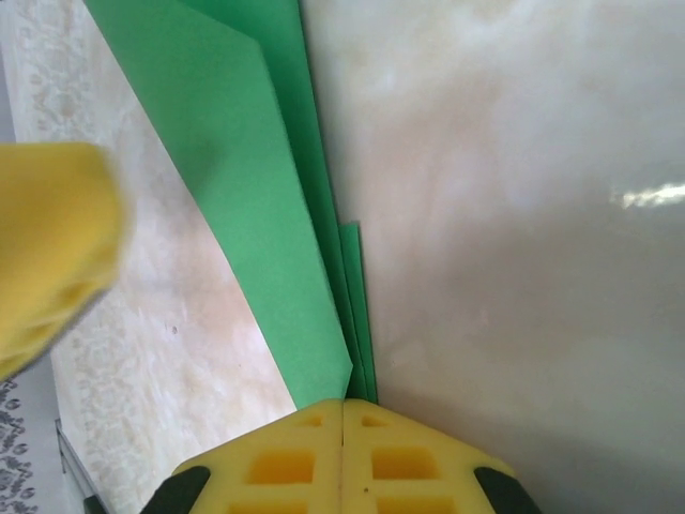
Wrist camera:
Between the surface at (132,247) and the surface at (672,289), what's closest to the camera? Of the surface at (132,247) and the surface at (672,289), nearest the camera position is the surface at (672,289).
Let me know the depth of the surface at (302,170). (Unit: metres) The estimated depth of the surface at (302,170) from the camera is 0.092 metres.
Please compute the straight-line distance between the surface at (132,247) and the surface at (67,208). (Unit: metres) The 3D distance between the surface at (132,247) and the surface at (67,208) comes to 0.146 metres.
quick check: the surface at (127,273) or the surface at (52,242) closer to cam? Of the surface at (127,273) and the surface at (52,242), the lower depth value goes to the surface at (52,242).
